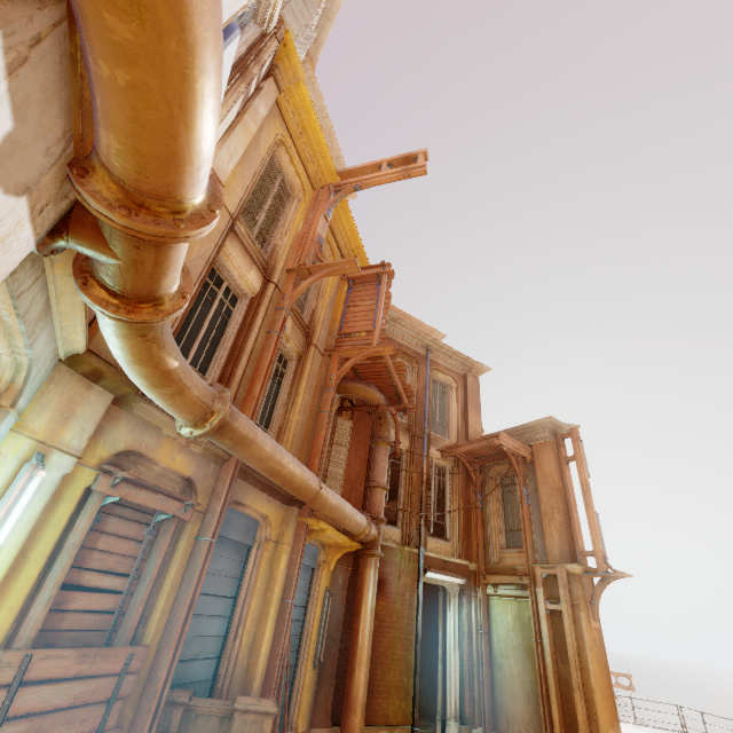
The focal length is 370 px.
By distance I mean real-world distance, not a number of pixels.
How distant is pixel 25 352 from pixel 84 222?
1.57 m

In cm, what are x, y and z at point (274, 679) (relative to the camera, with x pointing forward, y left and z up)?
(631, 159, -540)

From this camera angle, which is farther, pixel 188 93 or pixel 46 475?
pixel 46 475

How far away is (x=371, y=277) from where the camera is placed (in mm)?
11852

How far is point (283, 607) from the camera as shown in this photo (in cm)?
691

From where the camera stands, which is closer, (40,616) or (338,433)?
(40,616)

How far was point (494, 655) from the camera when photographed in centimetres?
1111

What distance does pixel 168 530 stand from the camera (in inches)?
195

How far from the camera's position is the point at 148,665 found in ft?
14.9

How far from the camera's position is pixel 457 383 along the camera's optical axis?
645 inches

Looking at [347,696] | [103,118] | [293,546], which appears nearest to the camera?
[103,118]

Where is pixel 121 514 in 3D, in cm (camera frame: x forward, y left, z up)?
(455, 303, -184)

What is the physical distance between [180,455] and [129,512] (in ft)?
2.93

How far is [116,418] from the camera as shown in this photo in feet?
14.3

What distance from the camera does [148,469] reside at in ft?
16.1

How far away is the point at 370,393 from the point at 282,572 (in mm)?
5356

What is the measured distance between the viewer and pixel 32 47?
1.25m

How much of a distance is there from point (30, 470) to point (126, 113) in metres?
3.28

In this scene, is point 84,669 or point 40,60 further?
point 84,669

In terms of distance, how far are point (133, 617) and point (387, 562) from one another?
780cm

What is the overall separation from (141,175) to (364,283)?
10292mm

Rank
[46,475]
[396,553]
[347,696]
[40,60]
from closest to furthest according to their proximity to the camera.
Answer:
1. [40,60]
2. [46,475]
3. [347,696]
4. [396,553]

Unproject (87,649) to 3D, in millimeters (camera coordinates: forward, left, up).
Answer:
(3859, 2937, -2985)
